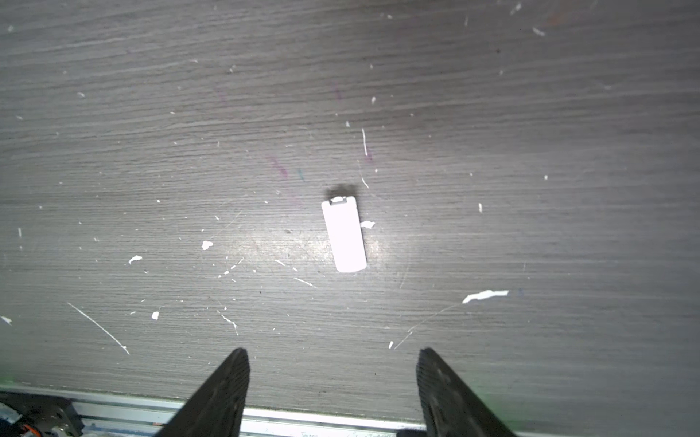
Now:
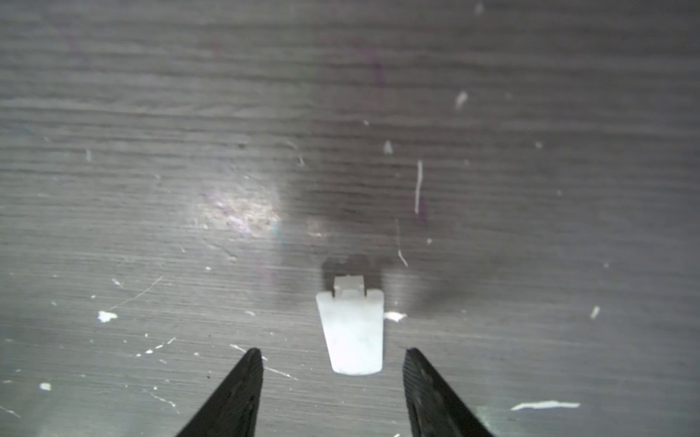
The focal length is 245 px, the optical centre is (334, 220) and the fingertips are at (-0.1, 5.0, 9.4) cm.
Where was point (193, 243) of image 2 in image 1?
[259, 186]
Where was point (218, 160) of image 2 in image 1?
[274, 139]
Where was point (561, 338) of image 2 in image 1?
[469, 230]
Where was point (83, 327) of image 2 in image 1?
[192, 256]
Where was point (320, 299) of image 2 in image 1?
[323, 208]
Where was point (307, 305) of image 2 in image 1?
[319, 222]
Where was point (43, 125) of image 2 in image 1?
[202, 132]
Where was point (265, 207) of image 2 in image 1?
[295, 161]
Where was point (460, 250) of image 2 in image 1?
[393, 174]
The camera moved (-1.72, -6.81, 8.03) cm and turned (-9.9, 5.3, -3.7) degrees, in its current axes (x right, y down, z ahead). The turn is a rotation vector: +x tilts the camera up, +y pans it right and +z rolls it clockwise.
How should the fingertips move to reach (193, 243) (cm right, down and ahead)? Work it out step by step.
In image 1: (259, 186)
Lens distortion: small
With the camera's turn undone = (259, 186) rotated by (9.9, -5.3, 3.7) degrees = (234, 133)
Parallax in y = 133 - 243 = -110 px
Pixels from centre = 133 - 220 = -87 px
Depth = (focal length · move down - pixels from centre · move ahead) / parallax = (245 · (-6.81) - (-87) · 8.03) / (-110) = (-1668.45 - (-698.61)) / (-110) = -969.84 / (-110) = 8.8 cm
Right of the camera = (x - centre x) · depth / focal length = (193 - 334) · 8.8 / 245 = -5.1 cm
Down from the camera = (y - centre y) · depth / focal length = (243 - 220) · 8.8 / 245 = 0.8 cm
From the fingertips = (right, down, depth) - fingertips = (-5.1, 0.8, 8.8) - (-0.1, 5.0, 9.4) = (-5.0, -4.2, -0.6) cm
Between the fingers? no
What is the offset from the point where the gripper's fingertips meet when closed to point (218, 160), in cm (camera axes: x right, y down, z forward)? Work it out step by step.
In image 1: (274, 139)
Lens distortion: small, but non-square pixels can throw off triangulation
Depth by eye ≈ 7.7 cm
Right of the camera = (x - centre x) · depth / focal length = (218 - 334) · 7.7 / 245 = -3.6 cm
Down from the camera = (y - centre y) · depth / focal length = (160 - 220) · 7.7 / 245 = -1.9 cm
From the fingertips = (right, down, depth) - fingertips = (-3.6, -1.9, 7.7) - (-0.1, 5.0, 9.4) = (-3.5, -6.9, -1.7) cm
Between the fingers? no
